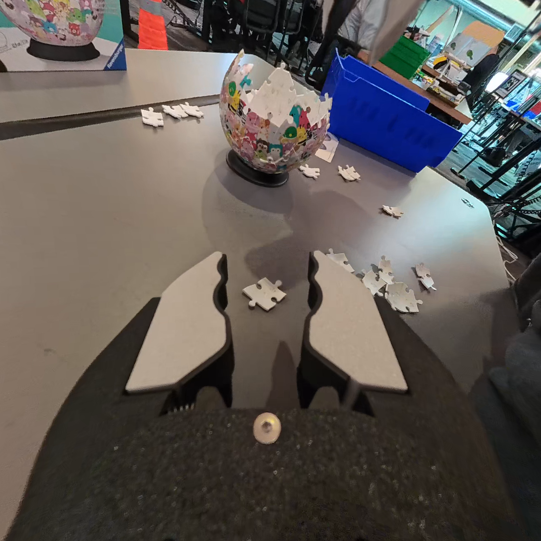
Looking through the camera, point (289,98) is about 220 mm away.
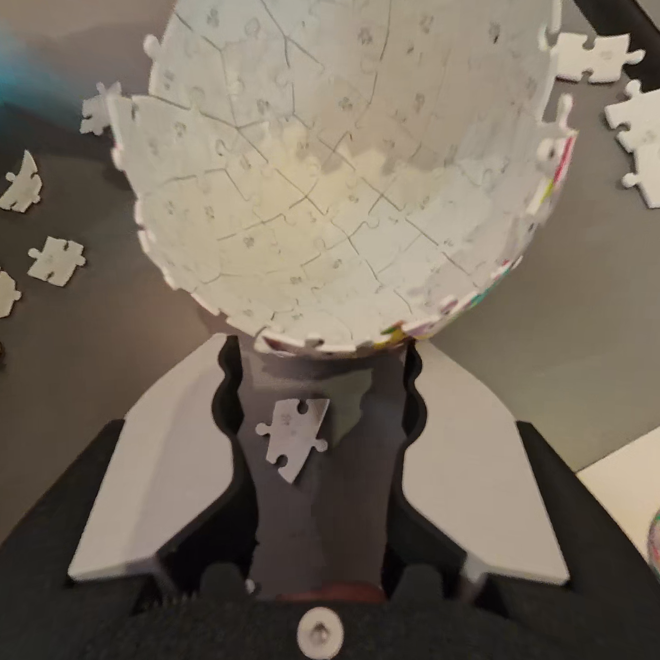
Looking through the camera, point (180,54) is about 131 mm away.
